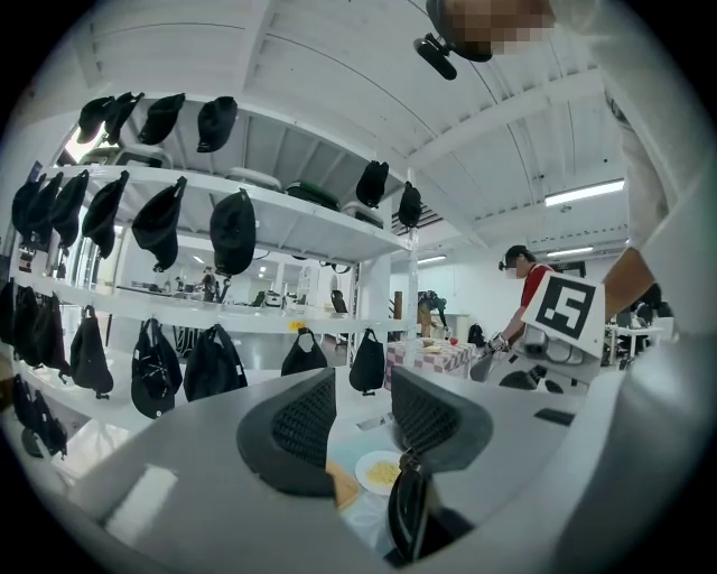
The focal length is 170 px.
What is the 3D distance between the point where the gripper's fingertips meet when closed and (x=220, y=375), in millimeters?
481

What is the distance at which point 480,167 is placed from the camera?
1696mm

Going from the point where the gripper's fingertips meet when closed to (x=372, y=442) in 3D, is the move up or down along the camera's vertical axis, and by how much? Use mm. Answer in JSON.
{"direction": "down", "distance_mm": 444}

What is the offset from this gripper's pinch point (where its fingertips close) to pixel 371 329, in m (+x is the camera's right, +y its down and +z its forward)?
(0.034, 0.128, 0.569)

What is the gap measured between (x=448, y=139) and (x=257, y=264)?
18.294 ft

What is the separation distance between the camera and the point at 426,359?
110.9 cm

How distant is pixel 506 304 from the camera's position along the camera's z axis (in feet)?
10.399

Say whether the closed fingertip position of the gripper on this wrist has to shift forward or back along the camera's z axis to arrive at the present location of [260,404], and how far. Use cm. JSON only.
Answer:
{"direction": "back", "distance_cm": 5.2}

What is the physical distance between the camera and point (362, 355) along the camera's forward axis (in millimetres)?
620

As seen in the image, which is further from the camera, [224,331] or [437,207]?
[437,207]

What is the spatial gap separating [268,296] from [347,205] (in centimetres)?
510.1

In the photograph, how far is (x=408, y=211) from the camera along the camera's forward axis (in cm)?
86.4

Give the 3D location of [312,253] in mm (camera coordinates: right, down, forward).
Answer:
(-350, -221, 1176)

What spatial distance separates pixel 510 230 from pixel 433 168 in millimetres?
2514

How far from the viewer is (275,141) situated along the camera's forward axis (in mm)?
664

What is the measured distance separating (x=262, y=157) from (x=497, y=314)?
4.736 m

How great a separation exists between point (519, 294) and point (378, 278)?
12.479 feet

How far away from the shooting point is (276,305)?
5198 mm

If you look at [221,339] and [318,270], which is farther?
[318,270]

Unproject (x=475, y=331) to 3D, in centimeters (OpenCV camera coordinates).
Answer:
(273.4, 111.4, 353.8)

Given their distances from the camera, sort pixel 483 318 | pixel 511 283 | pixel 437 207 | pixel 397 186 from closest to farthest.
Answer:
pixel 397 186
pixel 437 207
pixel 511 283
pixel 483 318

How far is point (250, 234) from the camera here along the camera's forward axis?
0.414m

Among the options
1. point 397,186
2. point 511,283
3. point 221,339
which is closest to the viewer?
point 221,339

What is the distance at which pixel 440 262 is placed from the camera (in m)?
4.653

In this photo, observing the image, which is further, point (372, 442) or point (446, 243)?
point (446, 243)

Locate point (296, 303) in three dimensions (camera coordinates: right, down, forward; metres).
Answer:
(-1.940, 0.555, 4.887)

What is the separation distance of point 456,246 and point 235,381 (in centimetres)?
515.2
